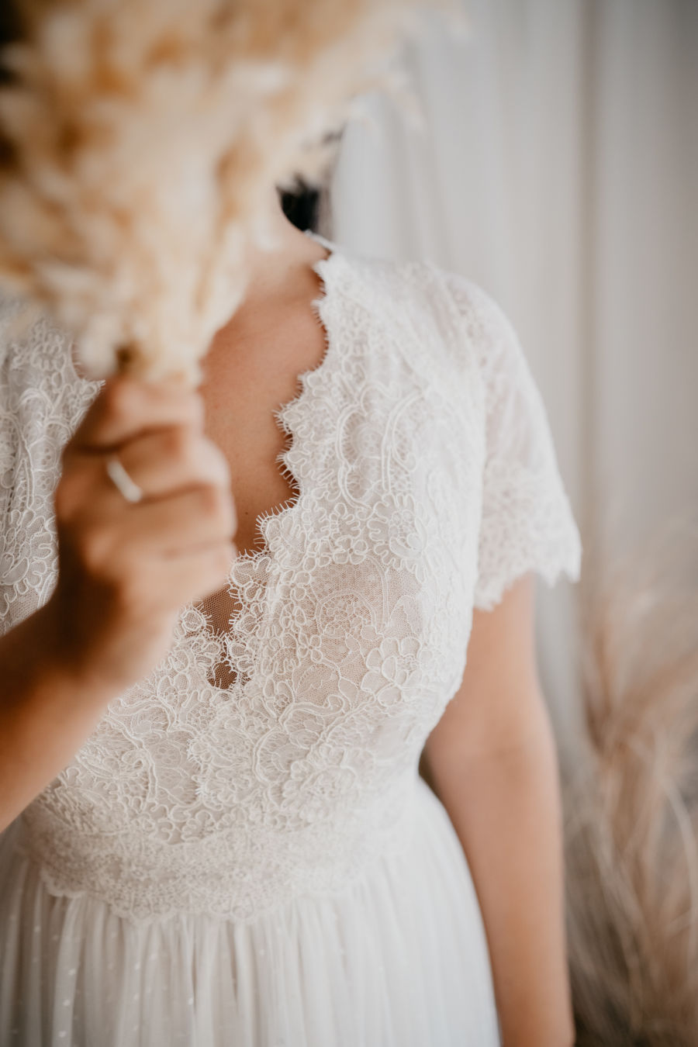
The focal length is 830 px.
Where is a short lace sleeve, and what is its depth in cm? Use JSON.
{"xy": [514, 461], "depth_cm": 57.0}
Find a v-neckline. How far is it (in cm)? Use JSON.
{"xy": [287, 427], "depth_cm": 49.0}
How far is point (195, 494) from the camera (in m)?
0.300
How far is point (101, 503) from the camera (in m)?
0.302
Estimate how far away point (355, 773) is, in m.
0.482
